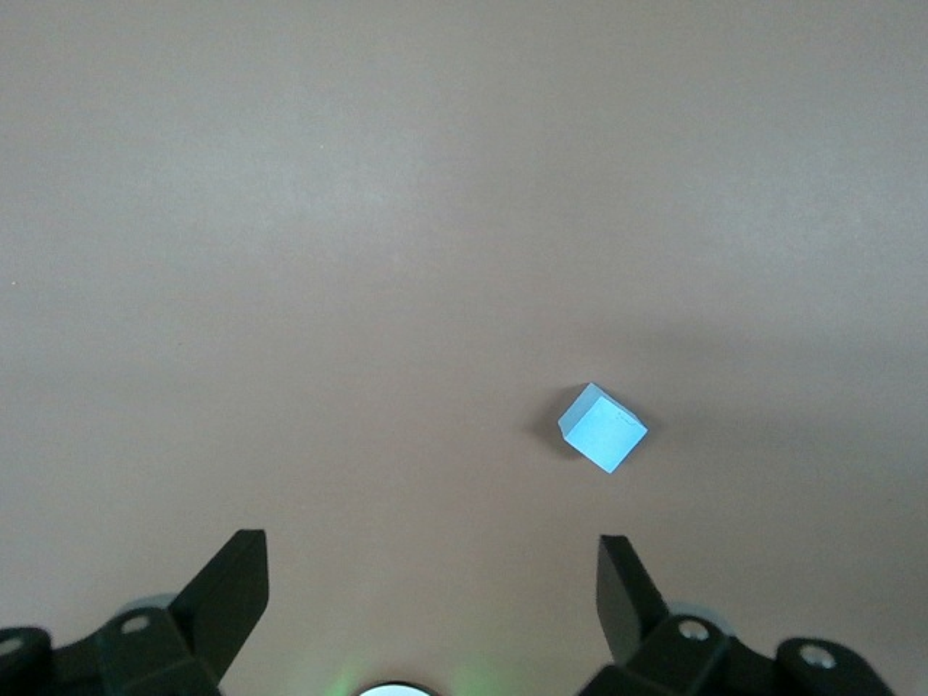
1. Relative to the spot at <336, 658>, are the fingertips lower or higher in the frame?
Higher.
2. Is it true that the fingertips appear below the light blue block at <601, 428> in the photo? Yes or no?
Yes.
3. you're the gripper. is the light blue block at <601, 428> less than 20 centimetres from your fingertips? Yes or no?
No.
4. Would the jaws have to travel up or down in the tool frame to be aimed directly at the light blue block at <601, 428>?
Down.
